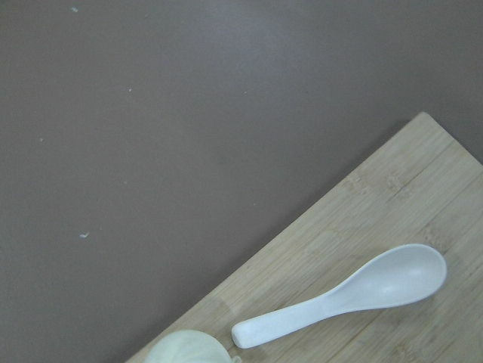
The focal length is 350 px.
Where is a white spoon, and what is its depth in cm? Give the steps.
Location: (406, 274)
Edges: (232, 336), (444, 260)
Size in pixels = √((444 - 232)² + (336 - 260)²) = 225 px
True size ≈ 15.2 cm
Distance = focal length × true size / size in pixels = 350 × 15.2 / 225 = 23.6 cm
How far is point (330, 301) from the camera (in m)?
0.24
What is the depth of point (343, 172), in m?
0.29
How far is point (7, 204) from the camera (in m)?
0.29
